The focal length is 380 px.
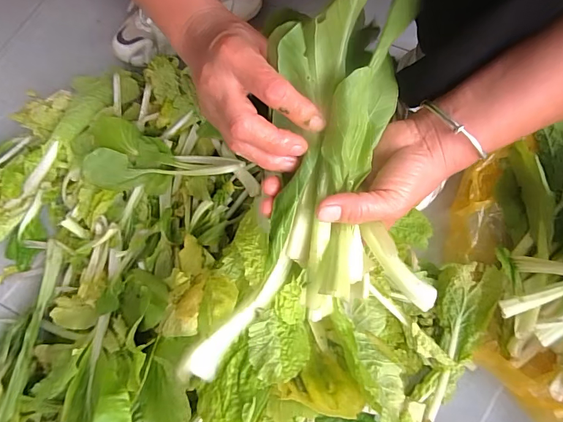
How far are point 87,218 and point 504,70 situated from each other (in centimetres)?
51.3

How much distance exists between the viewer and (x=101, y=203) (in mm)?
527

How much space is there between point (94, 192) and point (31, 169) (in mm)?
84

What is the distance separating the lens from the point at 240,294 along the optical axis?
1.402ft

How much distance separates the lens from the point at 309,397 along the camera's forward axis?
0.379m

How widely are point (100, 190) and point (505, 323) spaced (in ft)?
1.761

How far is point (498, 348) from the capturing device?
0.446m

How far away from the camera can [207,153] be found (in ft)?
1.732

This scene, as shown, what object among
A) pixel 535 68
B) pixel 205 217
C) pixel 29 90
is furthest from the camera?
pixel 29 90

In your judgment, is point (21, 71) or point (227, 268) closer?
point (227, 268)

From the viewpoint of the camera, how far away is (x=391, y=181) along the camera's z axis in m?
0.260

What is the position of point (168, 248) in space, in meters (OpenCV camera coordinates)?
(-0.129, 0.042, 0.478)

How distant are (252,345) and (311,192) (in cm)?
18.3

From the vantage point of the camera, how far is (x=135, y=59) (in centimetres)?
63.7

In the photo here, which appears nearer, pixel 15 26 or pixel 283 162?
pixel 283 162

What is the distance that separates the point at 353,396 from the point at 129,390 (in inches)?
8.30

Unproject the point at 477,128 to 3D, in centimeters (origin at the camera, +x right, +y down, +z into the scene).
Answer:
(14.3, -6.0, 26.0)

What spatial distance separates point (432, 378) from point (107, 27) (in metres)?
0.748

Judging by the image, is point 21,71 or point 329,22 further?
point 21,71

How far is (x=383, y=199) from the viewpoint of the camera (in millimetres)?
254

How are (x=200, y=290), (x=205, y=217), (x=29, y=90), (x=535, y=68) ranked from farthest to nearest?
(x=29, y=90)
(x=205, y=217)
(x=200, y=290)
(x=535, y=68)

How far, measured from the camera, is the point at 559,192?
16.90 inches

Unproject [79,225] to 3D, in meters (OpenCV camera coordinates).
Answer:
(-0.262, 0.016, 0.550)
